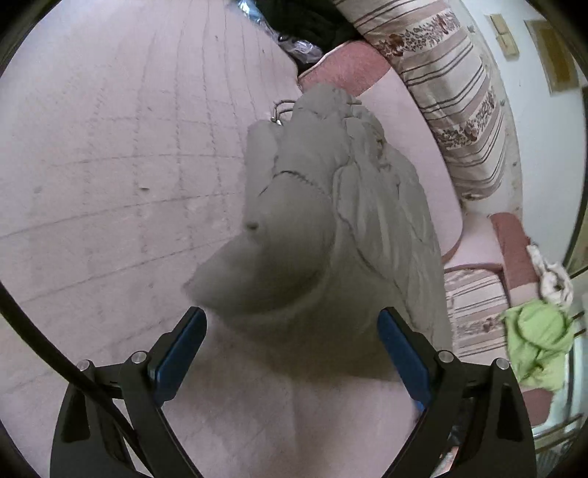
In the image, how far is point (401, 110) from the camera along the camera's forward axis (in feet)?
1.333

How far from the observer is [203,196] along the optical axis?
0.135 m

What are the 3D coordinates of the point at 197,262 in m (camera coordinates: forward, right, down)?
(0.120, -0.054, 0.009)

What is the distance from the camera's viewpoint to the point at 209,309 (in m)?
0.120

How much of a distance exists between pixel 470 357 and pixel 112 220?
96.5cm

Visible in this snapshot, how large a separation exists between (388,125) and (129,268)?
51.9cm

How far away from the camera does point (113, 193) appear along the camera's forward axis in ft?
0.288

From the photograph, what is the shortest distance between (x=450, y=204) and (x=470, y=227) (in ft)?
1.195

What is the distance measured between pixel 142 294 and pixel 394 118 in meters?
0.537

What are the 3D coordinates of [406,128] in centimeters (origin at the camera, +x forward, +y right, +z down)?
(43.1, 26.4, -27.7)

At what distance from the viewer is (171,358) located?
2.66 inches

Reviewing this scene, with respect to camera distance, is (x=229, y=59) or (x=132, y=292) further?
(x=229, y=59)

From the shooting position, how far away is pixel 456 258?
2.528ft

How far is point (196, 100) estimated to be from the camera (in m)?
0.148

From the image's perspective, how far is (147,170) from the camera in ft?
0.351

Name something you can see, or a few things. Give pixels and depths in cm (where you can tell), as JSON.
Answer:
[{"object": "pink bolster", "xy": [400, 121], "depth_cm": 41.9}, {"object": "plastic bag", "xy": [305, 51], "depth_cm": 34.9}, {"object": "striped floral cushion", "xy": [459, 96], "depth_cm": 35.4}, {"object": "grey-green quilted puffer jacket", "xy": [330, 228]}, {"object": "pale pink mattress", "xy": [110, 183], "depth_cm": 8.7}, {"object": "light green cloth", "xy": [536, 342]}]

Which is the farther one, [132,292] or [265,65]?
[265,65]

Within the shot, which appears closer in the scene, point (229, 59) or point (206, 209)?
point (206, 209)
